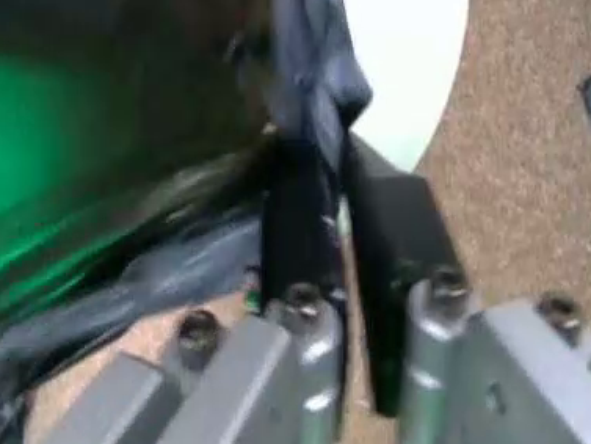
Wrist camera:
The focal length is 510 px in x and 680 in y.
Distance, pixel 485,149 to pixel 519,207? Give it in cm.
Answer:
4.4
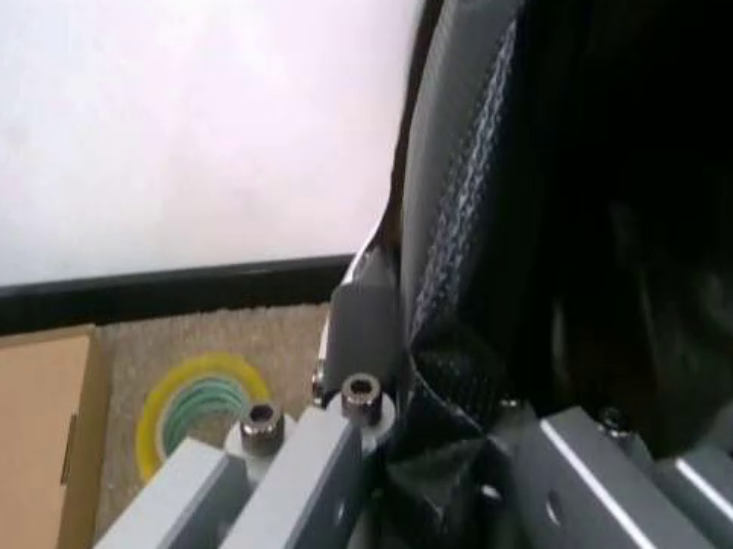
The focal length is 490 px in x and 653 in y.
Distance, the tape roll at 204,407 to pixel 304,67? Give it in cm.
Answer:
26.3
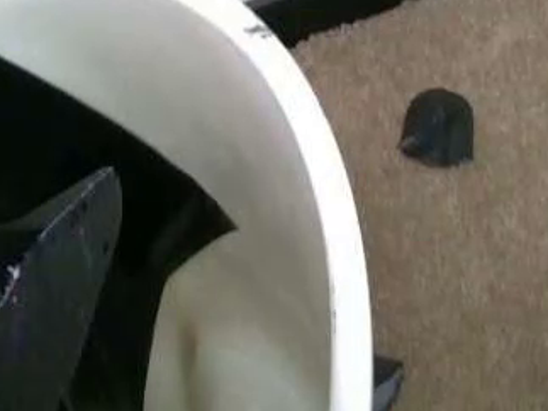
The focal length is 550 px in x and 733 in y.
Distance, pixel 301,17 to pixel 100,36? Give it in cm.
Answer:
30.4
